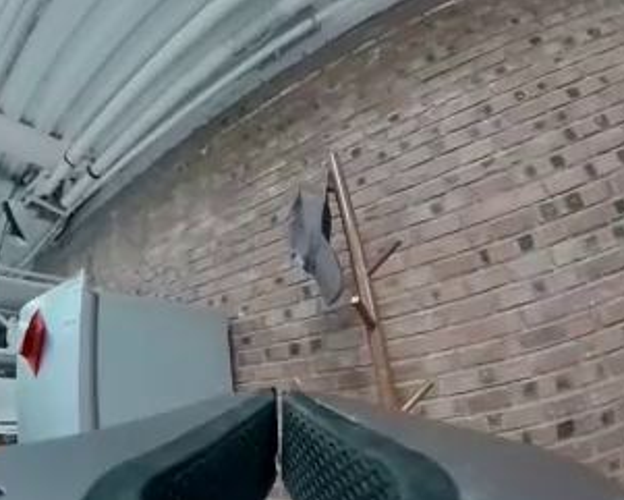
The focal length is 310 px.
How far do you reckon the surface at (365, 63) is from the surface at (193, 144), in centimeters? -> approximately 95.6cm
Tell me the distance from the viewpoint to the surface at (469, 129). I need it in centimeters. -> approximately 87.1cm
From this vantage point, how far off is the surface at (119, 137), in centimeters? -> approximately 140.7cm
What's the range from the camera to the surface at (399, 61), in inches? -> approximately 41.1in
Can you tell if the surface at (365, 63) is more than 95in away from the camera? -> no
